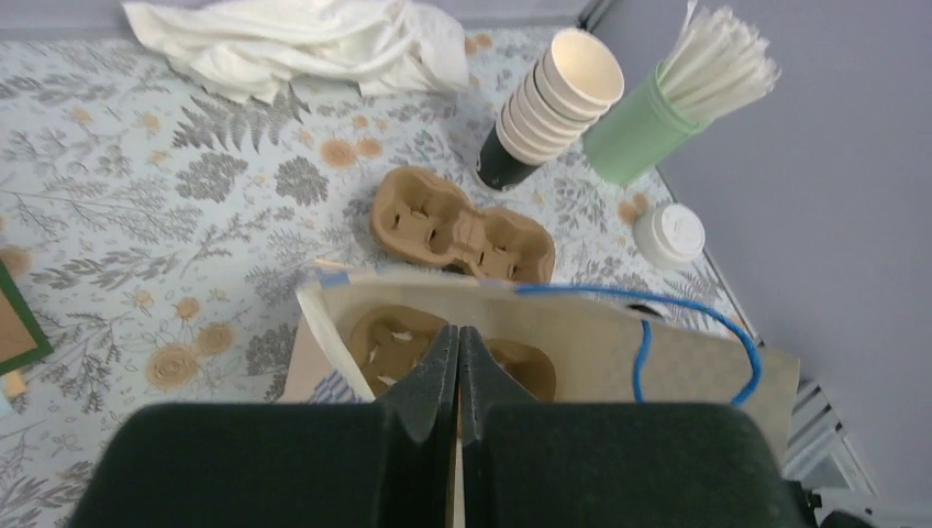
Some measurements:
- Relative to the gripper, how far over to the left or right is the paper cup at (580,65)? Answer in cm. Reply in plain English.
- 11.5 cm to the right.
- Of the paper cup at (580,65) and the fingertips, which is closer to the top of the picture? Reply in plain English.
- The paper cup at (580,65) is nearer the top of the picture than the fingertips.
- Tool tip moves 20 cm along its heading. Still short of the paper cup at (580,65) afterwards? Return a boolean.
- true
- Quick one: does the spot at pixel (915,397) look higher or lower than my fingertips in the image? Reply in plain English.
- In the image, the spot at pixel (915,397) appears lower than the fingertips.
